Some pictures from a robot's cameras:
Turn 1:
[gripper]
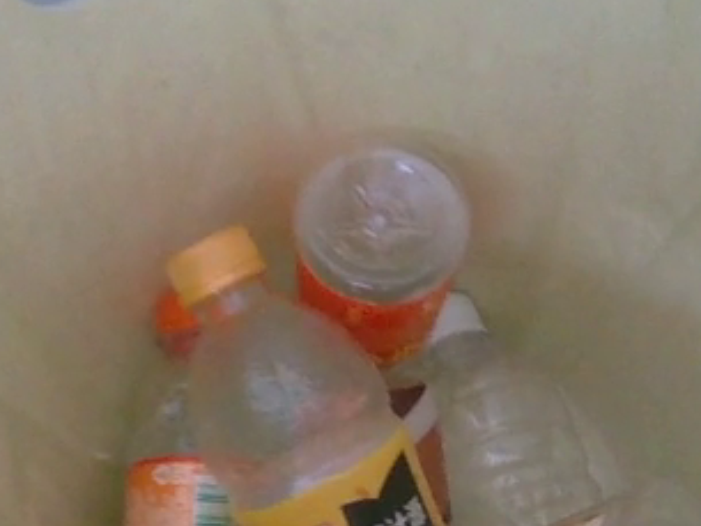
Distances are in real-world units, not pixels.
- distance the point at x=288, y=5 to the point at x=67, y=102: 7.2 cm
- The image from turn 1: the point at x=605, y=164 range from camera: 29.2 cm
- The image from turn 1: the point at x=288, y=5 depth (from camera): 26.8 cm
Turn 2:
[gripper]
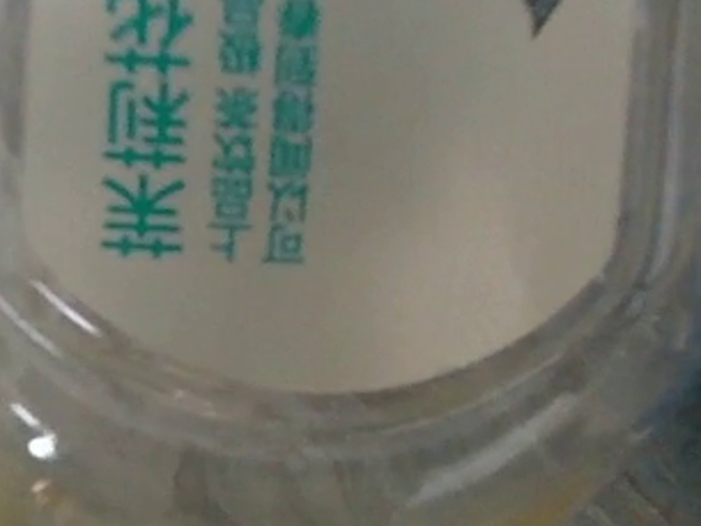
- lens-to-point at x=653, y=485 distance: 11.9 cm
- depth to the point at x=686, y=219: 11.4 cm
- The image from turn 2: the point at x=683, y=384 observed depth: 11.8 cm
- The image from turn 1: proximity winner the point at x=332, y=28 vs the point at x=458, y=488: the point at x=332, y=28
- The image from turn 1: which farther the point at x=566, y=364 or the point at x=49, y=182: the point at x=566, y=364
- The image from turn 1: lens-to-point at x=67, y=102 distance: 24.9 cm
